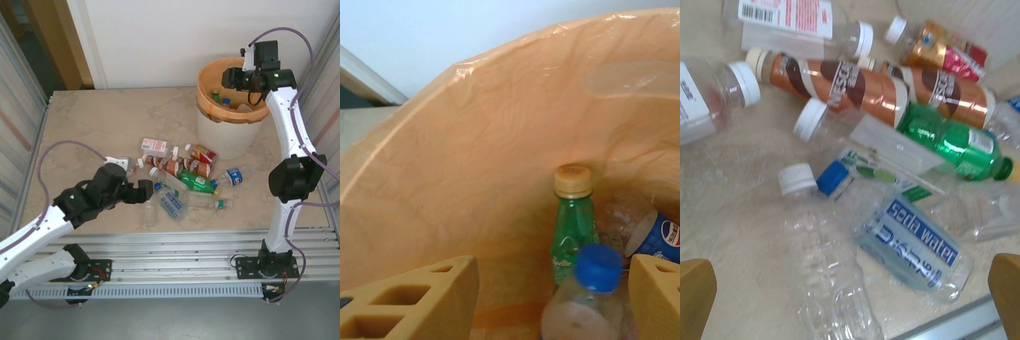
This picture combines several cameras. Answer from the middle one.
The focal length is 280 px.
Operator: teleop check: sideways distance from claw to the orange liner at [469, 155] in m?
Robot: The left/right displacement of the orange liner at [469, 155] relative to the tool tip is 0.054 metres left.
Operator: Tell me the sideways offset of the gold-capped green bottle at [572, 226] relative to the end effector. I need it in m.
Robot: The left/right gap between the gripper fingers and the gold-capped green bottle at [572, 226] measures 0.014 metres right.
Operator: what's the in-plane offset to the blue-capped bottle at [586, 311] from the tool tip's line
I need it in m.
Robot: To face the blue-capped bottle at [586, 311] head-on, the hand should translate 0.021 metres right and 0.097 metres down.
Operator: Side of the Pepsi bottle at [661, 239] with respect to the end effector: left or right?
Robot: Relative to the end effector, the Pepsi bottle at [661, 239] falls on the right.
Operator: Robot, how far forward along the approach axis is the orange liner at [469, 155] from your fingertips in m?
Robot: Depth-wise, along the approach, the orange liner at [469, 155] lies in front of the fingers by 0.092 metres.
